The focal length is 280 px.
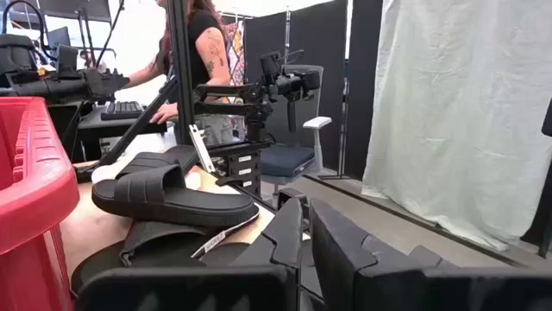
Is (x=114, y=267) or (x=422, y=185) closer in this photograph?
(x=114, y=267)

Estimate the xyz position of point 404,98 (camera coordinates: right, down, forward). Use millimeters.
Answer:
(973, -467, 2148)

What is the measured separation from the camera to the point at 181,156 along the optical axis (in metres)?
0.611

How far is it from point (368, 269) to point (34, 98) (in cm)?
65.3

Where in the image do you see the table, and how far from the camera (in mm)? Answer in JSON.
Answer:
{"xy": [245, 231], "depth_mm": 448}

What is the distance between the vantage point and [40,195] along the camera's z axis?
0.118 m

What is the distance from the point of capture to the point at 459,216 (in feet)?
6.419

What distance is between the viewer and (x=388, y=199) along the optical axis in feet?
8.135

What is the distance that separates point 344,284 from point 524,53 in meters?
2.110

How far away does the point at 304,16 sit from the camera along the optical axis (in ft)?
9.669

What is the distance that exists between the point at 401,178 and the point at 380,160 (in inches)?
9.97

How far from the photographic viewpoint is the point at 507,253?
174.0 cm

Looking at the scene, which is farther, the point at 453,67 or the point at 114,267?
the point at 453,67

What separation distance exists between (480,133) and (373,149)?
0.837m

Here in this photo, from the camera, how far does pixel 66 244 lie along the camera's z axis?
415 mm

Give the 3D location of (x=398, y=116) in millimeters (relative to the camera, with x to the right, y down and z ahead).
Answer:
(959, -336, 2210)

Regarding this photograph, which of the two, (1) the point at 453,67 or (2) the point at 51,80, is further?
(1) the point at 453,67

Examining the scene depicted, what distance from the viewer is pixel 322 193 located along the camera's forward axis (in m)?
2.608
